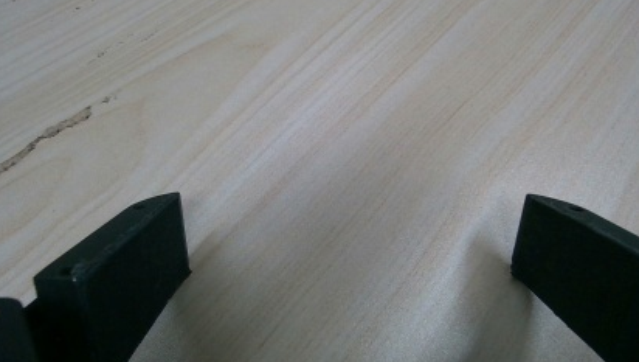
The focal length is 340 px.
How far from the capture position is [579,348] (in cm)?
8.9

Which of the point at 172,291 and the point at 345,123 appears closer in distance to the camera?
the point at 172,291

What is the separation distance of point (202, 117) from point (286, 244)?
5.7cm

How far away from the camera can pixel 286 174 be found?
11.2 cm

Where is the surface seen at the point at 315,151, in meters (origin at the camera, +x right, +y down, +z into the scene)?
(-0.001, -0.010, 0.116)

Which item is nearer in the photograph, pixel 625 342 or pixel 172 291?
pixel 625 342

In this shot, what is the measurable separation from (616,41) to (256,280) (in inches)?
6.82

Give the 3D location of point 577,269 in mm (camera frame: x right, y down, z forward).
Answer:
(54, 19, 70)

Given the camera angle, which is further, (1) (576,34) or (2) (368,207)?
(1) (576,34)

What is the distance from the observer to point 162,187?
11.0 cm

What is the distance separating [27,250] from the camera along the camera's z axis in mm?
100

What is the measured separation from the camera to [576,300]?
7.1 centimetres

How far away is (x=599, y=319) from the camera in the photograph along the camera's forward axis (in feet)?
0.22

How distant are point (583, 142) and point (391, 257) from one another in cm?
8.3

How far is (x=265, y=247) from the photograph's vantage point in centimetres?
10.1

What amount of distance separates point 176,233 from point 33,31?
0.13 meters

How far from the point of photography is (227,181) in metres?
0.11

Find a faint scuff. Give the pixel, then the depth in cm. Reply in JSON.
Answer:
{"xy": [41, 139], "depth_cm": 11.8}
